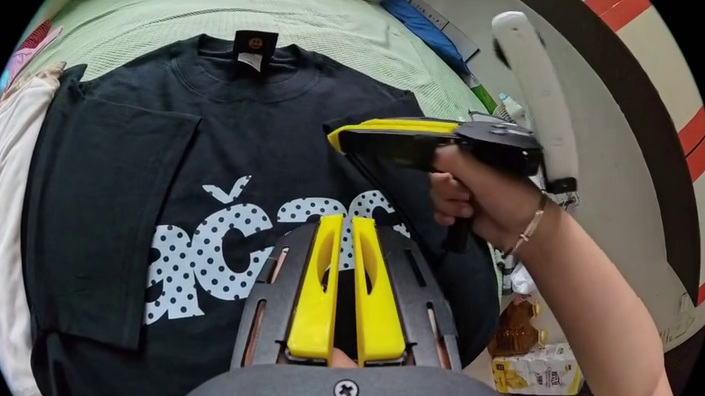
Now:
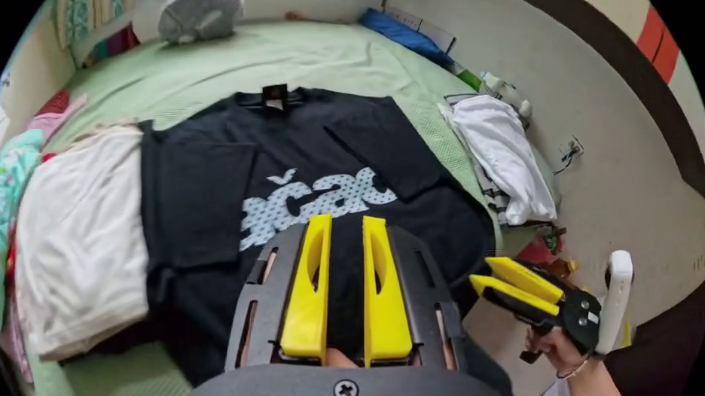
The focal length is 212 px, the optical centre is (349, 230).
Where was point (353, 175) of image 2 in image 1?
[345, 203]
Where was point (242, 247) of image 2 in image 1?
[149, 317]
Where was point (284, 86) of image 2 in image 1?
[271, 37]
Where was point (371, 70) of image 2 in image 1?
[389, 54]
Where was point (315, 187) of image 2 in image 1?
[280, 216]
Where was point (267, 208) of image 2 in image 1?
[192, 250]
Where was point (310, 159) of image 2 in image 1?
[281, 163]
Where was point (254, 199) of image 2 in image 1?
[172, 228]
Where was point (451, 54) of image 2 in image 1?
[469, 65]
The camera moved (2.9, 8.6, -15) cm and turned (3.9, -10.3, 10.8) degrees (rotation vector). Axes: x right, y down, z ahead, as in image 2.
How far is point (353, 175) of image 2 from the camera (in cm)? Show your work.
Same point in image 1: (345, 203)
Lens distortion: small
Without the rotation = (345, 203) rotated by (-3.9, 10.3, -10.8) degrees = (379, 215)
Parallax in y = 215 - 175 = 40 px
Pixels from centre = 215 - 230 = -15 px
Depth = (focal length * move down - pixels from centre * move ahead) / parallax = (212 * 8.6 - (-15) * (-15)) / 40 = (1823.2 - 225) / 40 = 1598.2 / 40 = 40.0 cm
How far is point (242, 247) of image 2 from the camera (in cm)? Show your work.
Same point in image 1: (149, 317)
Lens distortion: too large to triangulate
Estimated depth ≈ 29.2 cm
